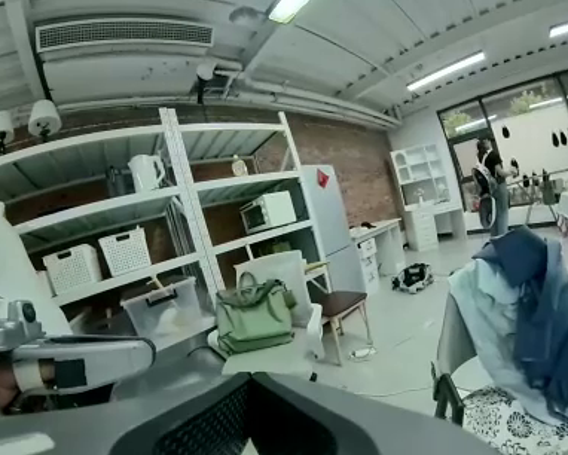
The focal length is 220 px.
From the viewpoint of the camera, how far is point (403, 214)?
4.223 metres

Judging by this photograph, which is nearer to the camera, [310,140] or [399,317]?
[399,317]

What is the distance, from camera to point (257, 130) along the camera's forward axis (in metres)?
1.767

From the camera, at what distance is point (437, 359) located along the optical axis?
0.440 meters

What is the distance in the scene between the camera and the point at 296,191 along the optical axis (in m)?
1.956

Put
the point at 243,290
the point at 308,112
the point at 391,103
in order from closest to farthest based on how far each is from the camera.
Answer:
the point at 243,290 → the point at 308,112 → the point at 391,103

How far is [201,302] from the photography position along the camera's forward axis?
4.384 feet

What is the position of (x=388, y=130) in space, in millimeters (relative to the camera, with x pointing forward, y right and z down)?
(4618, 2246, -2116)

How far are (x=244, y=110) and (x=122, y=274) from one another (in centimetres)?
227.4

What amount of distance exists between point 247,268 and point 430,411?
4.177ft

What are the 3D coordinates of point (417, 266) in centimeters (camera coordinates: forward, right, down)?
(252.6, 161.2, 42.8)

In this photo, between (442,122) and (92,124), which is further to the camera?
(442,122)

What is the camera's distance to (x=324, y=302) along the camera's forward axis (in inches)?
63.24

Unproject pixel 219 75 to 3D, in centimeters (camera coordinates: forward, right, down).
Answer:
(190.1, -55.9, -144.3)

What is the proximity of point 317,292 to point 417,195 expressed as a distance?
11.224 feet

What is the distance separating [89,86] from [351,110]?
11.058 feet

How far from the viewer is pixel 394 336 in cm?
151.5

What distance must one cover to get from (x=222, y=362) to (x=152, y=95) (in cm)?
242.6

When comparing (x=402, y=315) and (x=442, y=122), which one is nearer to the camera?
(x=402, y=315)

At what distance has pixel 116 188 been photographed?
1.093 metres

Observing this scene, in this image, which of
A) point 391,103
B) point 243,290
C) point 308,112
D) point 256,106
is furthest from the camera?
point 391,103

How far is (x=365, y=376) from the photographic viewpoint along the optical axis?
117.3 centimetres

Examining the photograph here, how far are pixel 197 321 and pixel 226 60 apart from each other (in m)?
2.379
